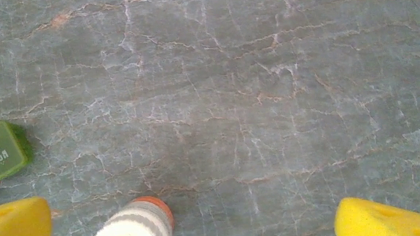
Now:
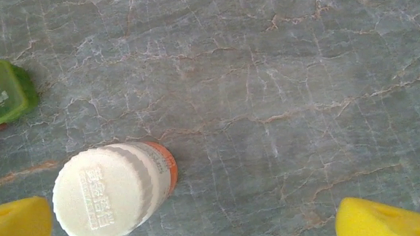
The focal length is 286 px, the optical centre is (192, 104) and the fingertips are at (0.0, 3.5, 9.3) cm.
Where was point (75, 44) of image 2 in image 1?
[86, 104]
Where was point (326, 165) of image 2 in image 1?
[296, 221]
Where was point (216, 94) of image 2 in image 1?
[209, 157]
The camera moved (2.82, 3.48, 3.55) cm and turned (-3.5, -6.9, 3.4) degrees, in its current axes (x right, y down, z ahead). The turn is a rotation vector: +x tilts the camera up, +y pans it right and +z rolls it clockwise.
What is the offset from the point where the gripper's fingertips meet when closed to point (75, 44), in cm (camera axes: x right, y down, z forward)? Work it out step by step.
In image 1: (86, 104)
Lens distortion: small
Without the rotation = (86, 104) rotated by (3.5, 6.9, -3.4) degrees = (123, 92)
Parallax in x = 123 - 75 = 48 px
Pixels from centre = 123 - 192 = -69 px
Depth = (focal length * move right - pixels from centre * move ahead) / parallax = (286 * 2.82 - (-69) * 3.55) / 48 = (806.52 - (-244.95)) / 48 = 1051.47 / 48 = 21.9 cm
Right of the camera = (x - centre x) * depth / focal length = (75 - 192) * 21.9 / 286 = -9.0 cm
Down from the camera = (y - centre y) * depth / focal length = (44 - 104) * 21.9 / 286 = -4.6 cm
Offset = (right, down, depth) - fingertips = (-9.0, -4.6, 21.9) - (0.0, 3.5, 9.3) = (-9.0, -8.1, 12.6) cm
Is that point where the fingertips would close? no
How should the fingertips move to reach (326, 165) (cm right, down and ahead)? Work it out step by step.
In image 1: (296, 221)
Lens distortion: small
Without the rotation = (296, 221) rotated by (3.5, 6.9, -3.4) degrees = (341, 199)
Parallax in y = 199 - 165 = 34 px
Pixels from centre = 199 - 104 = 95 px
Depth = (focal length * move down - pixels from centre * move ahead) / parallax = (286 * 3.48 - 95 * 3.55) / 34 = (995.28 - 337.25) / 34 = 658.03 / 34 = 19.4 cm
Right of the camera = (x - centre x) * depth / focal length = (326 - 192) * 19.4 / 286 = 9.1 cm
Down from the camera = (y - centre y) * depth / focal length = (165 - 104) * 19.4 / 286 = 4.1 cm
Offset = (right, down, depth) - fingertips = (9.1, 4.1, 19.4) - (0.0, 3.5, 9.3) = (9.1, 0.6, 10.1) cm
Is that point where the fingertips would close? no
